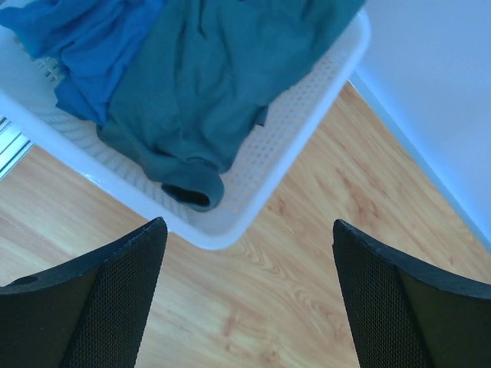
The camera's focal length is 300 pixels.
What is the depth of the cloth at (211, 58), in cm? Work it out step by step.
Actual size ~ 15.8 cm
Edges: (157, 19), (271, 101)
Size in pixels = sqrt((271 - 157)**2 + (101 - 19)**2) = 140 px
Distance from the camera = focal length * actual size / size in pixels = 300 * 15.8 / 140 = 33.9 cm
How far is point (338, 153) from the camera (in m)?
0.489
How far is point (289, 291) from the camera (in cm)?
45.6
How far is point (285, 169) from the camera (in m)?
0.323
